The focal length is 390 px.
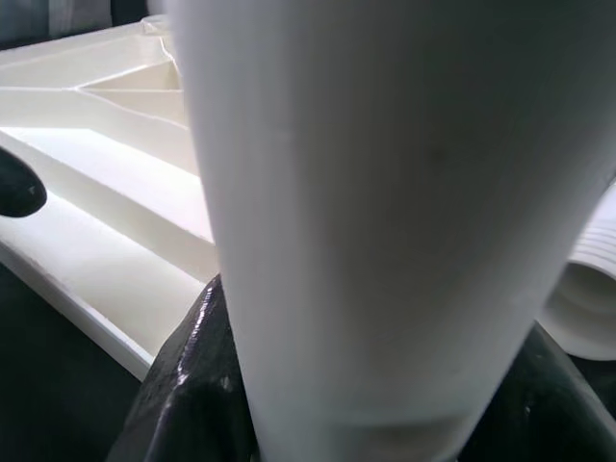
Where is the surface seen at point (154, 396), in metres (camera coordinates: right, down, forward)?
(-0.022, 0.025, 0.056)

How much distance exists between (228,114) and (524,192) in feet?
0.12

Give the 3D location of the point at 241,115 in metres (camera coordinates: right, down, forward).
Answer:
(-0.008, -0.014, 0.049)

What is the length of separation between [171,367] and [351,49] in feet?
0.16

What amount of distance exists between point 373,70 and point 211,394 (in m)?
0.05

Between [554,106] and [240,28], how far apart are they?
0.04 metres

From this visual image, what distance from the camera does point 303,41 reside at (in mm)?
41

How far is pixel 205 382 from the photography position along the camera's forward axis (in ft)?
0.18

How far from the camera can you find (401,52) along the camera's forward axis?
4.0 centimetres

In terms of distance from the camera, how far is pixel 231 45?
4.5 centimetres

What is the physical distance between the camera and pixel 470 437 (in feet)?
0.20

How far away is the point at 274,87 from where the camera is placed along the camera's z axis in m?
0.04

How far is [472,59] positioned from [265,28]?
2.2cm

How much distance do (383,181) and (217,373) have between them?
3.7 cm

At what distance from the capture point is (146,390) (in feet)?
0.19

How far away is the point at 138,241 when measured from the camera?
237mm

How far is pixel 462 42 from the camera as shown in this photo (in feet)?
0.13

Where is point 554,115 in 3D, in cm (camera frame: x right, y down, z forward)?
(2.8, -1.2, 4.3)
